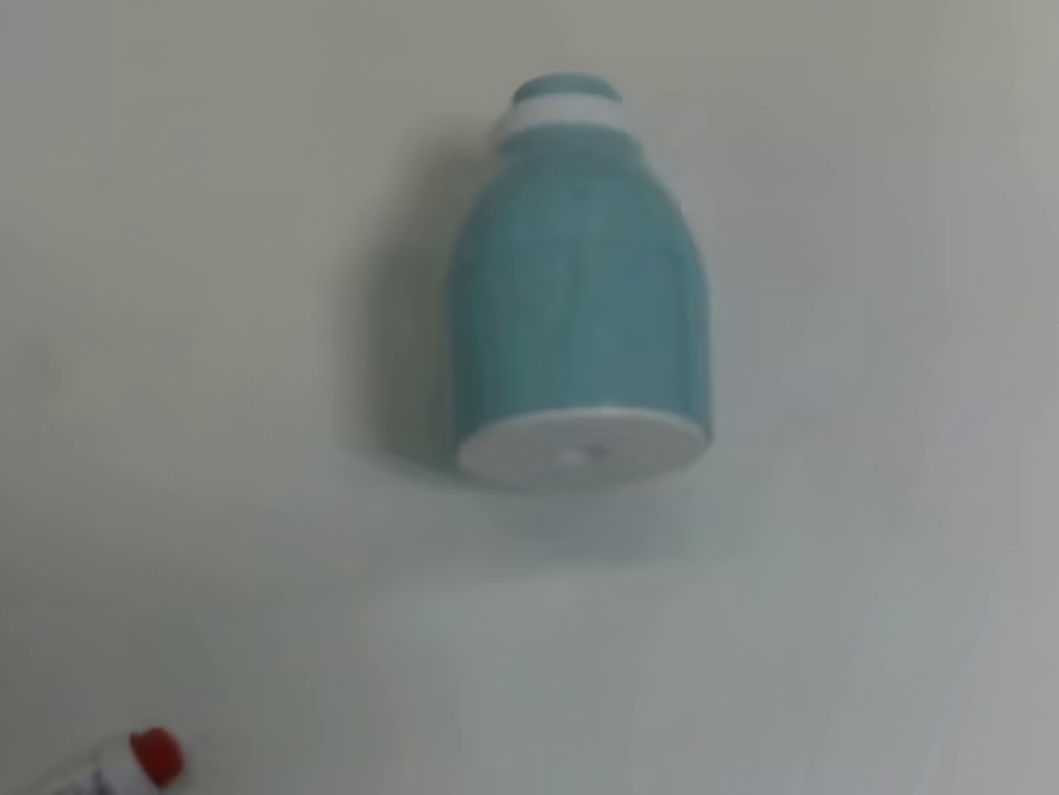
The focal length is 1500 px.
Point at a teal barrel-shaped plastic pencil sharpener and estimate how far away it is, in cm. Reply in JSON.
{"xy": [578, 282], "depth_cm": 31.7}
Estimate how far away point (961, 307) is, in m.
0.42
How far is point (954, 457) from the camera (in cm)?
40.9
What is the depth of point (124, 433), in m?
0.39
